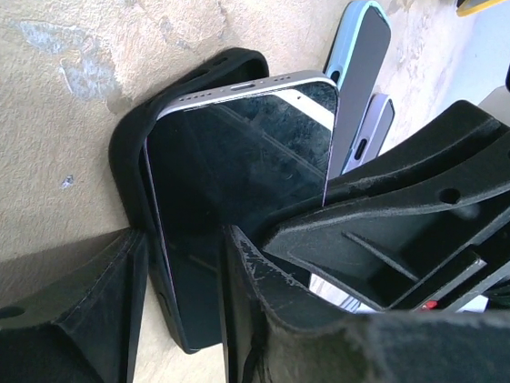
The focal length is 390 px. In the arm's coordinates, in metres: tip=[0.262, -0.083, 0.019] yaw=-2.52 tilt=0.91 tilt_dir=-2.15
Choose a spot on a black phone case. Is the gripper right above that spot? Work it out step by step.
Black phone case: at (236, 65)
Spot straight below the gripper: (183, 234)
Error right in the picture ≈ 0.036 m
Error up in the picture ≈ 0.055 m
Picture right, in the arm's axes = (cos(yaw), sin(yaw)) = (cos(-2.52), sin(-2.52)) = (-0.813, -0.582)
Picture up, in the arm's axes = (-sin(yaw), cos(yaw)) = (0.582, -0.813)
Move = error right × picture right + error up × picture up = 0.036 × (-0.813, -0.582) + 0.055 × (0.582, -0.813) = (0.003, -0.066) m
Target = tip + move = (0.262, -0.083) + (0.003, -0.066) = (0.265, -0.149) m
Distance to move = √(0.003² + (-0.066)²) = 0.066 m
Lined up (within 0.02 m)? 0.066 ≥ 0.02, so no
